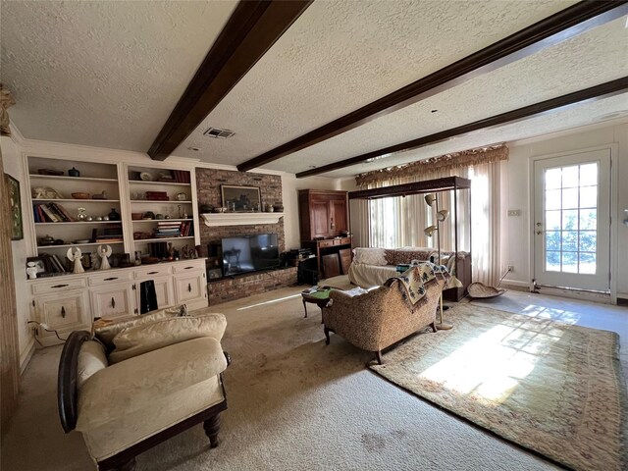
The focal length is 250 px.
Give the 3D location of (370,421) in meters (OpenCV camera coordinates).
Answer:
(0.40, 1.31, 1.75)

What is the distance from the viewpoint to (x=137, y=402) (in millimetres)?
1231

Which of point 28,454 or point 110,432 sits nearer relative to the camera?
point 110,432

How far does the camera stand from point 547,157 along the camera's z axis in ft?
13.4

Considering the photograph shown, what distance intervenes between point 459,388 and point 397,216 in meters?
4.29

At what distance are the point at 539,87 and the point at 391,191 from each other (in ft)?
7.92

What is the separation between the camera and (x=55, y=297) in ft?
10.4

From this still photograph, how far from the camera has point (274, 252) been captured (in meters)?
5.49

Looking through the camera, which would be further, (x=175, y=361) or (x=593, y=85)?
(x=593, y=85)

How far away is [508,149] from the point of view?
4.41m

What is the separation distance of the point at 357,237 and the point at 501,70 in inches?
201

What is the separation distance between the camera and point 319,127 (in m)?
3.19

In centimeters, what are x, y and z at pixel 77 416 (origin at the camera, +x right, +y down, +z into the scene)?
(-106, 81, 112)

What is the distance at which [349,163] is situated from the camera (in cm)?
504

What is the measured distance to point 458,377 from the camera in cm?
215

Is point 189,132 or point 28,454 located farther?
point 189,132

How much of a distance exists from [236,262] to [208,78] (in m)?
3.54

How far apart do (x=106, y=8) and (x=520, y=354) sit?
4091 millimetres

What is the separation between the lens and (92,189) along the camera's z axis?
3811 millimetres

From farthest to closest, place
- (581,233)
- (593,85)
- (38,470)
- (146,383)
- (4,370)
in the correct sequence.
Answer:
(581,233)
(593,85)
(4,370)
(38,470)
(146,383)

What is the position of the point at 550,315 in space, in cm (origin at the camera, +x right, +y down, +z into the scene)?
(315, 106, 330)

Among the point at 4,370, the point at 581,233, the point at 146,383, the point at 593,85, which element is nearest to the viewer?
the point at 146,383

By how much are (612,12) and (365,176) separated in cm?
512
